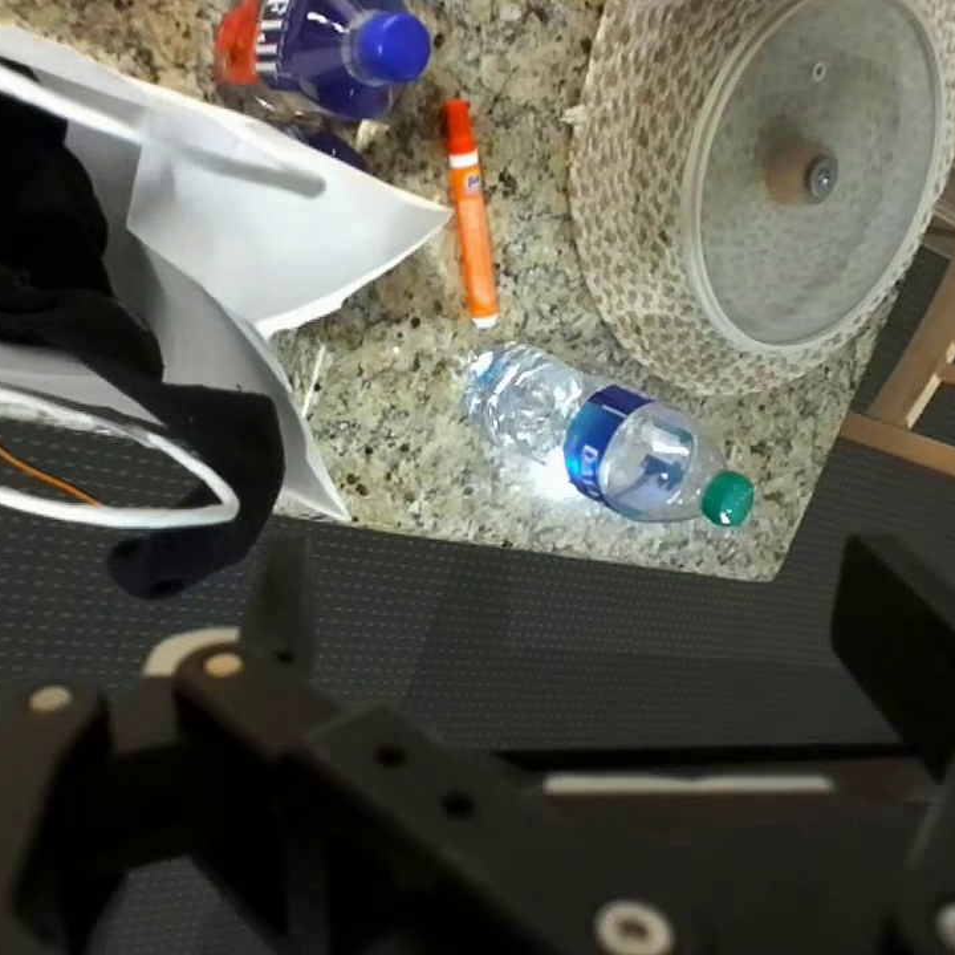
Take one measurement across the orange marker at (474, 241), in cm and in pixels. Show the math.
Real size ≈ 13.0 cm
Opposite edges: (456, 98), (486, 328)
Size in pixels = √((486 - 456)² + (328 - 98)²) = 232 px
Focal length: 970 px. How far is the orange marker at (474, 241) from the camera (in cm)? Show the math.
Depth = focal length × real size / size in pixels = 970 × 13.0 / 232 = 54.4 cm
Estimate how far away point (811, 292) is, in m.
0.721
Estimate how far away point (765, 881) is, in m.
0.084
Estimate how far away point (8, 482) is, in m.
1.468
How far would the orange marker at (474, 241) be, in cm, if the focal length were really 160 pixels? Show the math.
Depth = focal length × real size / size in pixels = 160 × 13.0 / 232 = 9.0 cm
